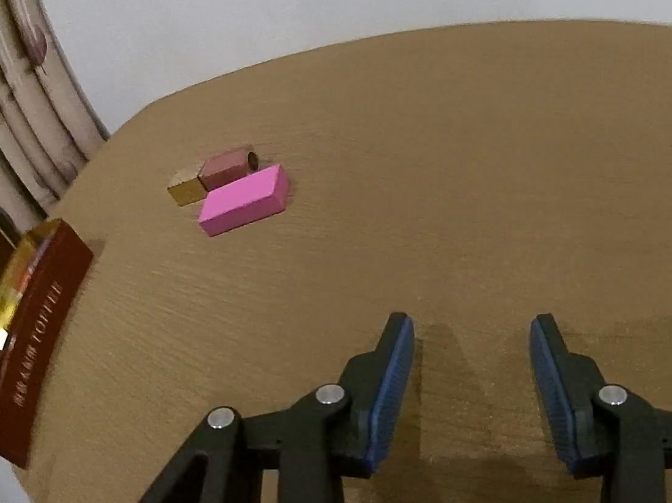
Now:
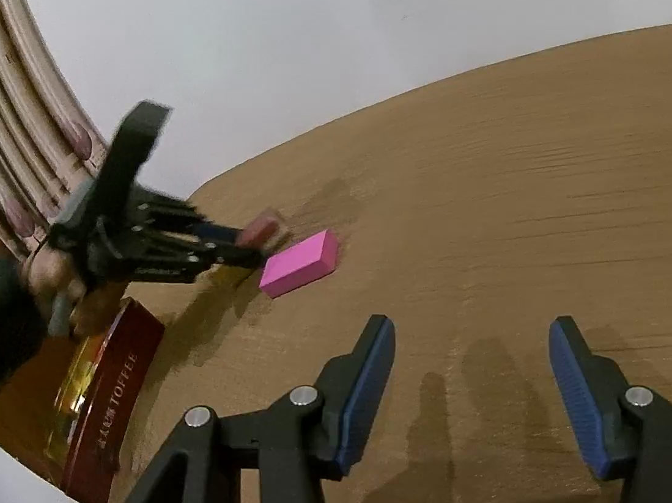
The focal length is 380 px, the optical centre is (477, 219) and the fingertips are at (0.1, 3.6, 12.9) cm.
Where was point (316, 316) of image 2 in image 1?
[261, 261]
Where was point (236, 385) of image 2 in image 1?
[167, 331]
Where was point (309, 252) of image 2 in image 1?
[259, 187]
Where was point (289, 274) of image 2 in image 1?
[234, 210]
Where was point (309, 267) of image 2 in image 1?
[257, 204]
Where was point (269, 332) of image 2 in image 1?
[206, 273]
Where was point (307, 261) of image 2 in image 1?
[255, 197]
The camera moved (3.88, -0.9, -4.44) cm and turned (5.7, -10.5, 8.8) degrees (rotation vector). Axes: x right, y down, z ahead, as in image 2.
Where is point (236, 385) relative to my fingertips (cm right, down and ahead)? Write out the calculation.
Same point in image 1: (167, 331)
Lens distortion: too large to triangulate
Depth ~ 17.6 cm
Right of the camera ~ -14.3 cm
Down from the camera ~ 9.9 cm
From the fingertips = (right, down, depth) - fingertips = (-14.3, 9.9, 17.6) - (0.1, 3.6, 12.9) = (-14.4, 6.3, 4.7) cm
Between the fingers? no
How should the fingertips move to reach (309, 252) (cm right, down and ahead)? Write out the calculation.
Same point in image 1: (259, 187)
Lens distortion: too large to triangulate
Depth ~ 22.6 cm
Right of the camera ~ -10.7 cm
Down from the camera ~ 2.1 cm
From the fingertips = (right, down, depth) - fingertips = (-10.7, 2.1, 22.6) - (0.1, 3.6, 12.9) = (-10.8, -1.5, 9.7) cm
Between the fingers? no
